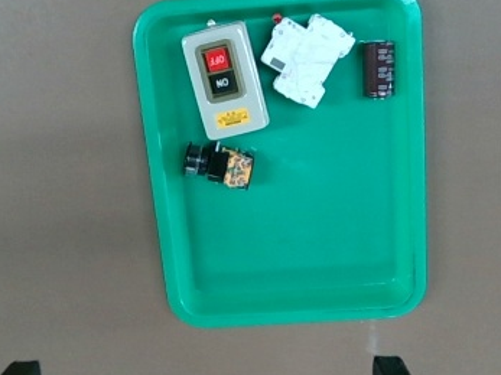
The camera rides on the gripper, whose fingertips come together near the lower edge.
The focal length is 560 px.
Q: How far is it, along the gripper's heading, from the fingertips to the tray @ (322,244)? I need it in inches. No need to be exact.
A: 16 inches forward.
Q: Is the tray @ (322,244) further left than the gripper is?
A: no
